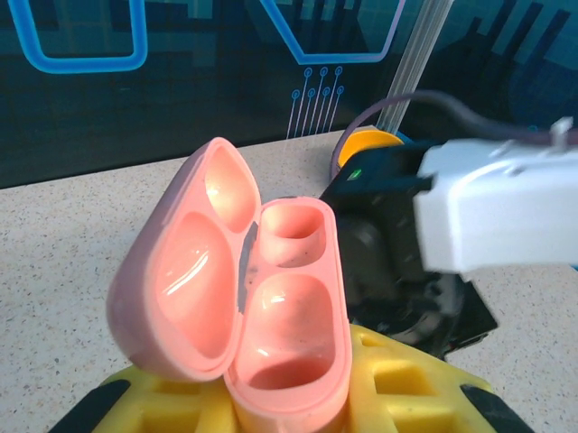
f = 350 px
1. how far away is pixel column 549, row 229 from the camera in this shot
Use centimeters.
15.6cm
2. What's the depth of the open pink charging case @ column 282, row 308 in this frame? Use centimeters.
6.8cm
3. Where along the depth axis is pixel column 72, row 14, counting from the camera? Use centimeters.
38.4cm
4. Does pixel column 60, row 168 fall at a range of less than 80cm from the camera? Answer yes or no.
yes
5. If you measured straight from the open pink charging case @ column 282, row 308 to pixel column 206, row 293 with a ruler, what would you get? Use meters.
0.016m
